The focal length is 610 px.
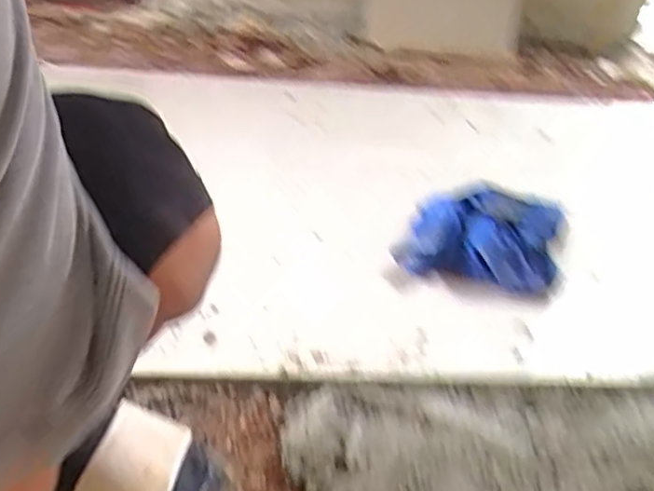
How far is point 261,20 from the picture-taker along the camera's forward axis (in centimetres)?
245.5

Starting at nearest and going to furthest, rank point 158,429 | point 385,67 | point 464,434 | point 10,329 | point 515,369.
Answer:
1. point 10,329
2. point 158,429
3. point 464,434
4. point 515,369
5. point 385,67

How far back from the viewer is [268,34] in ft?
7.892

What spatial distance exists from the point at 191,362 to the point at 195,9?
1948 millimetres

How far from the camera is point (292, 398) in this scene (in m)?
0.662

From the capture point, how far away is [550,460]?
2.047 ft

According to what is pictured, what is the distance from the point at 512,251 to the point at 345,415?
365mm

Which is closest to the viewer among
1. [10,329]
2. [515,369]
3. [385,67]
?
[10,329]

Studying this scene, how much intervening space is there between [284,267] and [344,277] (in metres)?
0.087

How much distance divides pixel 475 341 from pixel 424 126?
983mm

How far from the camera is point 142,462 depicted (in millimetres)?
525

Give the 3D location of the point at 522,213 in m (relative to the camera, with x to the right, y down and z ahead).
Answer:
(0.291, -0.047, 0.921)

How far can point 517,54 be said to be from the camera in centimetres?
251.6

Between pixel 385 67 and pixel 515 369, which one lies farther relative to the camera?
pixel 385 67

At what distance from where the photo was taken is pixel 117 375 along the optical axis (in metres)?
0.225

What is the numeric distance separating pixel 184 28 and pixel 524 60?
1329 millimetres

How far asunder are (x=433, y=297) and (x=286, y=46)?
1729 mm

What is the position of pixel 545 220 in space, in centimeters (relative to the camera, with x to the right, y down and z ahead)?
(32.2, -3.7, 91.0)

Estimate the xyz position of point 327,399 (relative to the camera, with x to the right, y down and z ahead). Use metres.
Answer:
(0.001, 0.164, 0.652)

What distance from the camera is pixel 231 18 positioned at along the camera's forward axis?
2.427 meters

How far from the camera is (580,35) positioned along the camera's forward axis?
2.339 metres

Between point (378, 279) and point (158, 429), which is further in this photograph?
point (378, 279)

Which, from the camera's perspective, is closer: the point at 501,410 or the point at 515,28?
the point at 501,410
